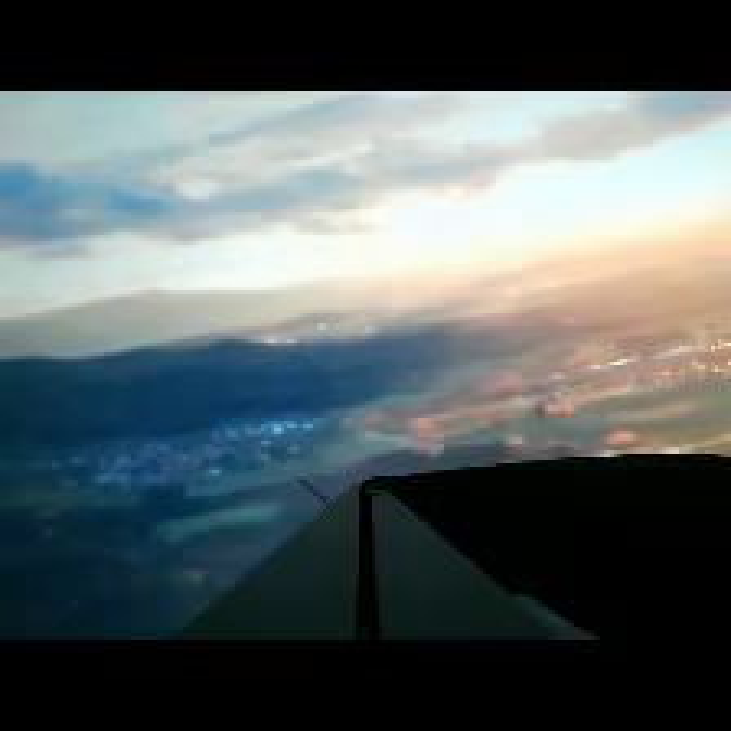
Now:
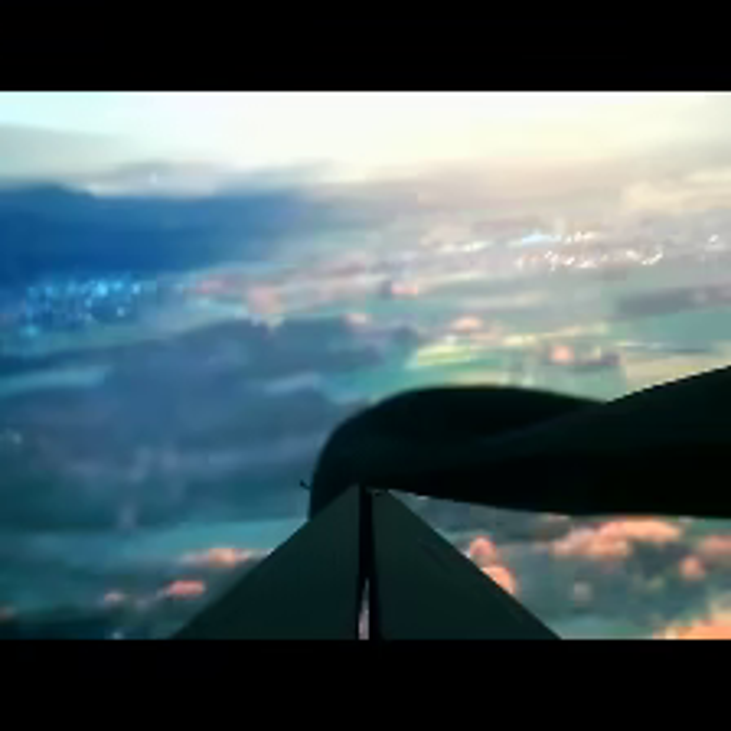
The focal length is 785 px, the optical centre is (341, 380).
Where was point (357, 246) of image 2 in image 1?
[509, 372]
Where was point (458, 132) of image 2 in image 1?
[591, 262]
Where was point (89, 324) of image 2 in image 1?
[266, 463]
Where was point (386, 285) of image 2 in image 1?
[540, 406]
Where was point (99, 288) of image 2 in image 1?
[275, 428]
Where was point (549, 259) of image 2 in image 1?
[696, 369]
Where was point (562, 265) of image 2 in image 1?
[710, 374]
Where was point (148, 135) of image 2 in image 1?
[310, 290]
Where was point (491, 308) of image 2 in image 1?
[644, 420]
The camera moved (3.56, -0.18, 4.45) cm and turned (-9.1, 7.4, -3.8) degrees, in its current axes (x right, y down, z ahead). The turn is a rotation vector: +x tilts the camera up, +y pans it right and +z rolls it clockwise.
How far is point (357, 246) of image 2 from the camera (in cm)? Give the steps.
Same point in image 1: (509, 372)
Lens distortion: small
With the camera's turn undone = (509, 372) rotated by (9.1, -7.4, 3.8) degrees = (411, 255)
Parallax in x = 411 - 357 = 54 px
Pixels from centre = 411 - 341 = 70 px
Depth = (focal length × move right - pixels from centre × move ahead) / parallax = (785 × 3.56 - 70 × 4.45) / 54 = (2794.6 - 311.5) / 54 = 2483.1 / 54 = 46.0 cm
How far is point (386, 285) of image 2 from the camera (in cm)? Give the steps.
Same point in image 1: (540, 406)
Lens distortion: small
With the camera's turn undone = (540, 406) rotated by (9.1, -7.4, 3.8) degrees = (438, 291)
Parallax in x = 438 - 386 = 52 px
Pixels from centre = 438 - 341 = 97 px
Depth = (focal length × move right - pixels from centre × move ahead) / parallax = (785 × 3.56 - 97 × 4.45) / 52 = (2794.6 - 431.65) / 52 = 2362.95 / 52 = 45.4 cm
